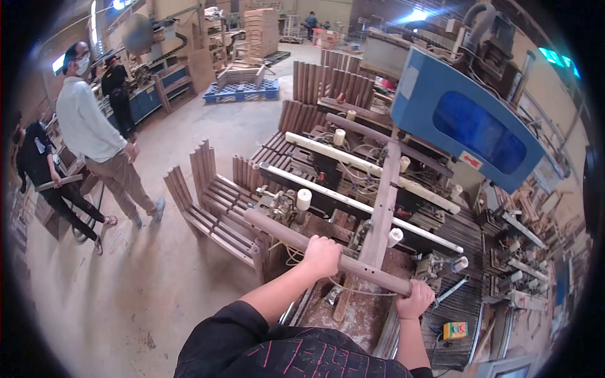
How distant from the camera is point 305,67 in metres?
1.189

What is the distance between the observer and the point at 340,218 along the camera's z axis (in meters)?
0.892

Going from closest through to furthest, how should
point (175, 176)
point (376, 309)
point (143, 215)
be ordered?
point (376, 309) → point (175, 176) → point (143, 215)

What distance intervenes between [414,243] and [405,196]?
0.767 feet

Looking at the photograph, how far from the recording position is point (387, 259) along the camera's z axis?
0.645 meters

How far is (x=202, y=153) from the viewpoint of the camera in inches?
40.30

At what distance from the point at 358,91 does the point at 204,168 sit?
3.686 ft

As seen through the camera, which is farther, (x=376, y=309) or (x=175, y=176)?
(x=175, y=176)

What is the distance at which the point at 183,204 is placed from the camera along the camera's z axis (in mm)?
1001

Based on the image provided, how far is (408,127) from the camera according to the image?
60.7cm

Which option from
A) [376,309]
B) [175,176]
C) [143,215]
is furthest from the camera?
[143,215]

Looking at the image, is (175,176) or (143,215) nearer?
(175,176)

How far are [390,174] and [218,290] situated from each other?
1.370 m

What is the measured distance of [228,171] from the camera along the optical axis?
214.0cm

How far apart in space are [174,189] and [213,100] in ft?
6.992

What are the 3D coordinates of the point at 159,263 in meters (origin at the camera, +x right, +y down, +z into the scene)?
(-1.113, 0.577, 1.127)

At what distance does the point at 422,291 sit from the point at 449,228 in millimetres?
620

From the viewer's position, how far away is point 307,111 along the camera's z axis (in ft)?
4.415

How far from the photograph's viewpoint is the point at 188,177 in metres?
1.837

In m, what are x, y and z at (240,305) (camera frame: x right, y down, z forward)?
(-0.120, 0.224, 0.314)

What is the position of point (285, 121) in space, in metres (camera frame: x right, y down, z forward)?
(-0.140, -0.541, 1.466)

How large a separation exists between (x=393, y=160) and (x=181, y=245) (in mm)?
1524
